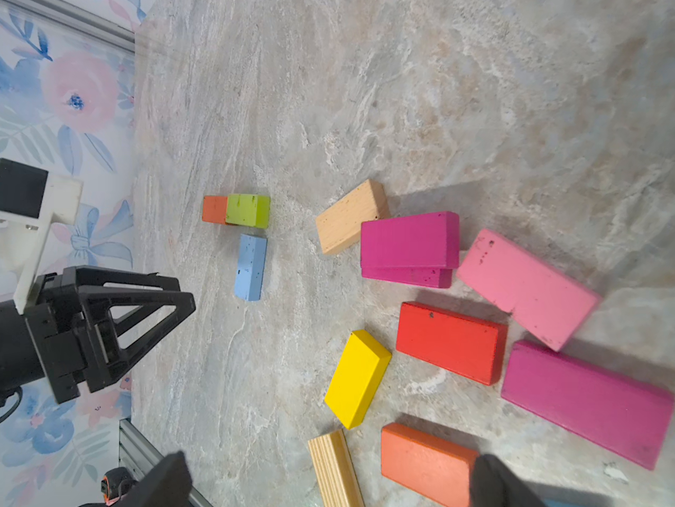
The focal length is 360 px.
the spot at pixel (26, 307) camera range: 0.222 metres.
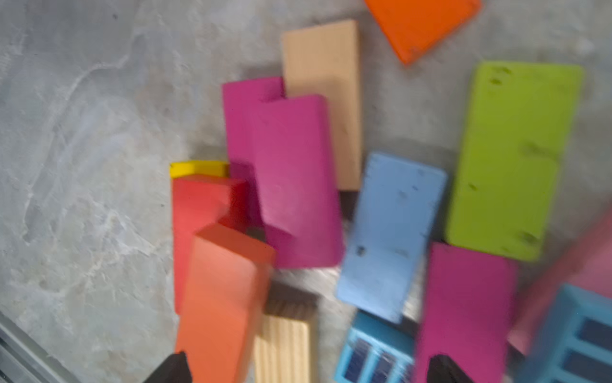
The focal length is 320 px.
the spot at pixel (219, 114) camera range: 0.162 metres.
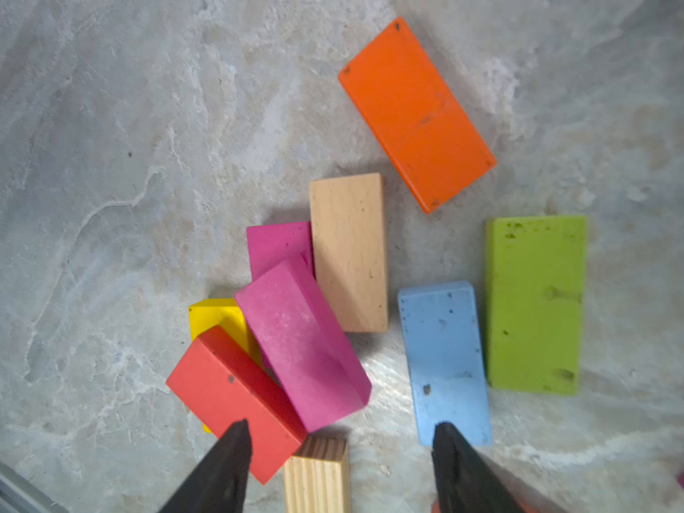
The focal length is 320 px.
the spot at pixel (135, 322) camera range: 0.180 metres.
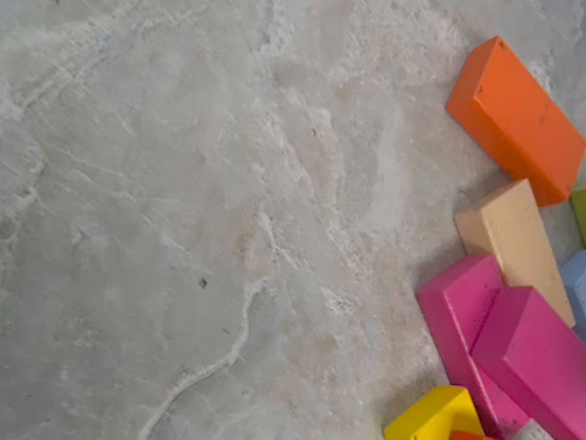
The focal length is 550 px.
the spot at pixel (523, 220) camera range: 0.212 metres.
